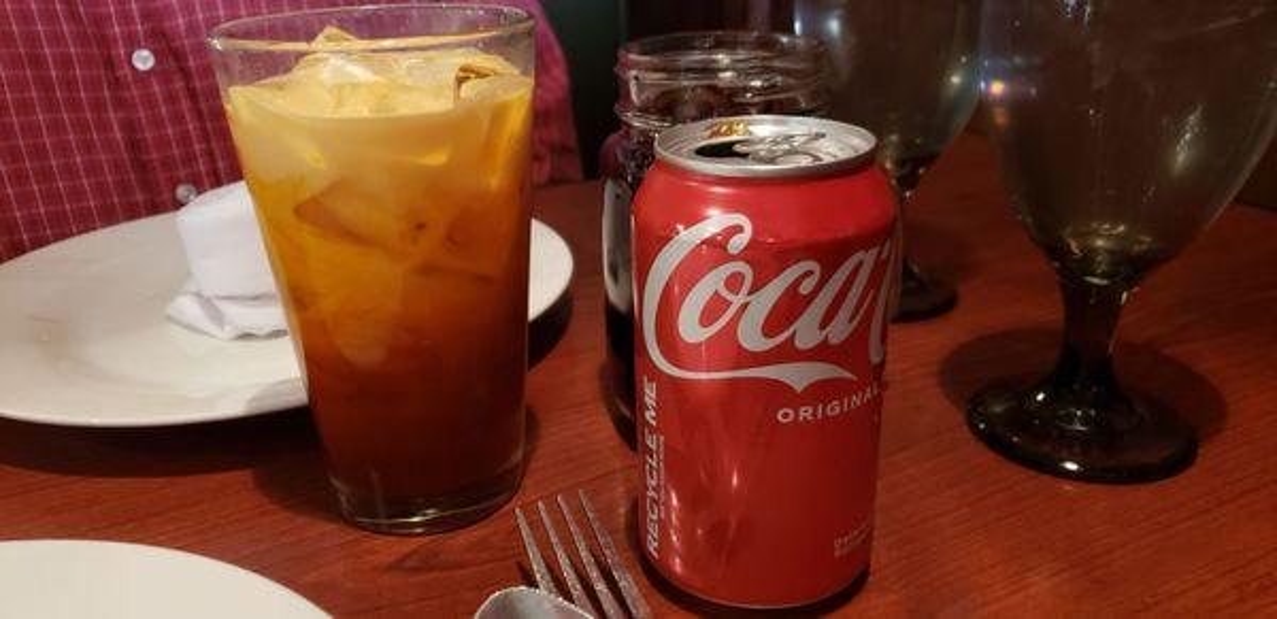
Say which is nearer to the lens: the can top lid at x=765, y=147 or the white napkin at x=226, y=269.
The nearer one is the can top lid.

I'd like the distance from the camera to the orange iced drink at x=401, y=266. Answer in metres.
0.404 meters.

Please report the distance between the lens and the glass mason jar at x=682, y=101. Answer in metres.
Roughly 0.430 meters from the viewpoint.

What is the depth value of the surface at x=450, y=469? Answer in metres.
Looks like 0.430 meters.

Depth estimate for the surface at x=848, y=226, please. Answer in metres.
It's 0.348 meters away.

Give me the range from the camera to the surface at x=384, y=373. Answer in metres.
0.417 meters.

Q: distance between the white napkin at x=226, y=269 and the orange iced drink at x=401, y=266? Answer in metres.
roughly 0.154 meters

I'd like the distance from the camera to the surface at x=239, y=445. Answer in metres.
Estimated at 0.474 meters.

